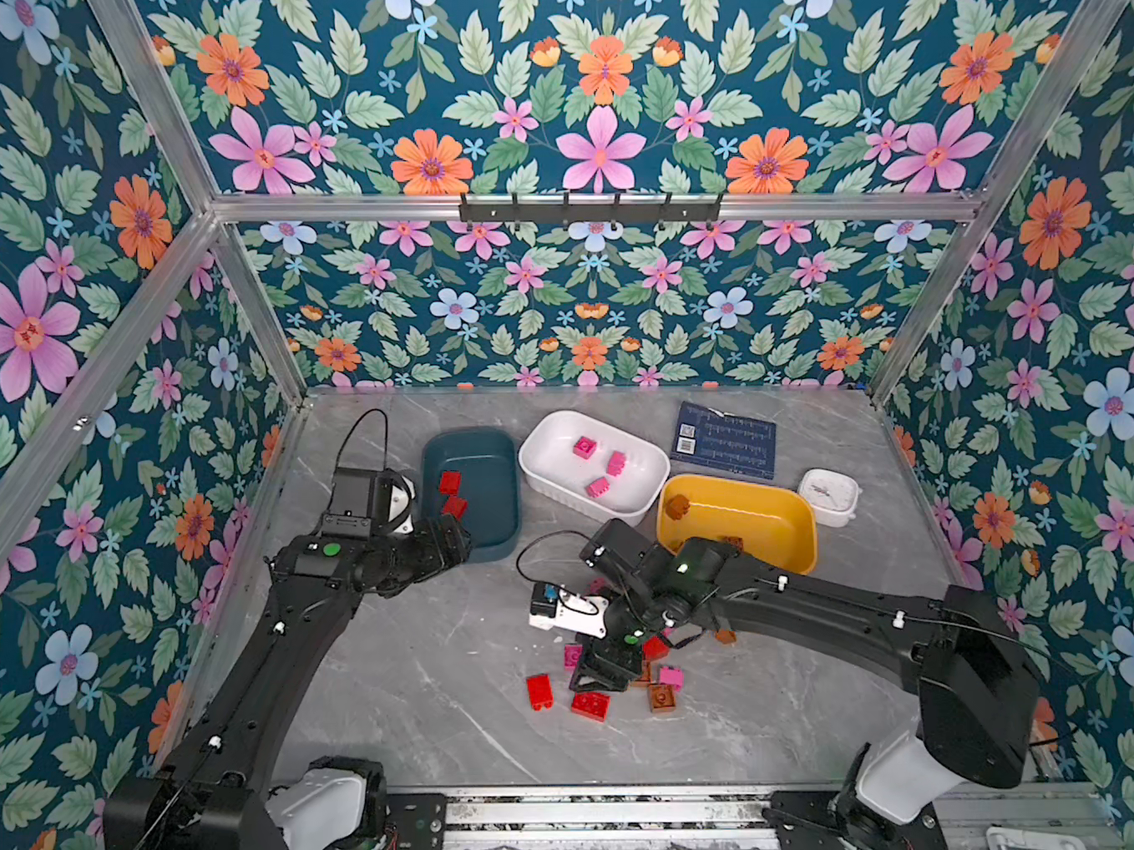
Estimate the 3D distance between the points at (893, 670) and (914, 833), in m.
0.441
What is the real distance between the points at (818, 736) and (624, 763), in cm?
26.6
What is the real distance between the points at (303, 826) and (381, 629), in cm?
39.8
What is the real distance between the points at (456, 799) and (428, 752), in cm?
6.8
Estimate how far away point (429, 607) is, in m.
0.942
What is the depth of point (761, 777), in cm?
79.3
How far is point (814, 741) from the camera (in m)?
0.818
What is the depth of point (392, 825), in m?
0.747
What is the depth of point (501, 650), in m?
0.897
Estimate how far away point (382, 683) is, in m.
0.868
